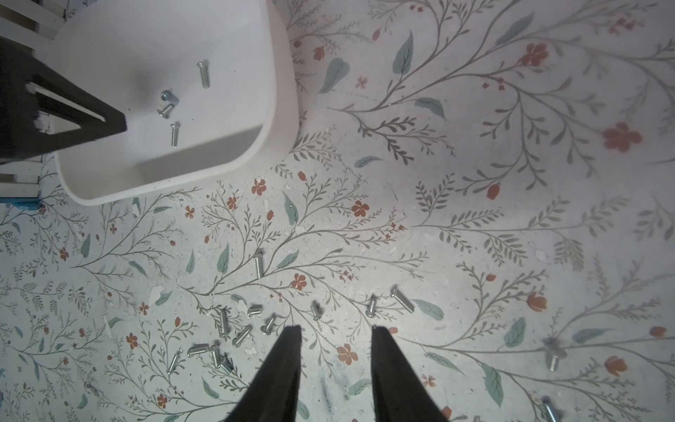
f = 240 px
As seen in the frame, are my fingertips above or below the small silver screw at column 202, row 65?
below

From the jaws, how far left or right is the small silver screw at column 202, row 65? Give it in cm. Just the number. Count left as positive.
13.9

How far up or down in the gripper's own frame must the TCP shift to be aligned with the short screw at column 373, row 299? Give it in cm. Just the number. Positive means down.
6.9

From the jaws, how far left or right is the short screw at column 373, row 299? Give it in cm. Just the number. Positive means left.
-3.2

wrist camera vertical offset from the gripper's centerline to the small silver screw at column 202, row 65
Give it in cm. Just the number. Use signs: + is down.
-10.1

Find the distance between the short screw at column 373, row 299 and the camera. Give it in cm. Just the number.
20.3

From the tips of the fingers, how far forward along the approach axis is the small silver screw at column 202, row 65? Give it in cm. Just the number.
21.6

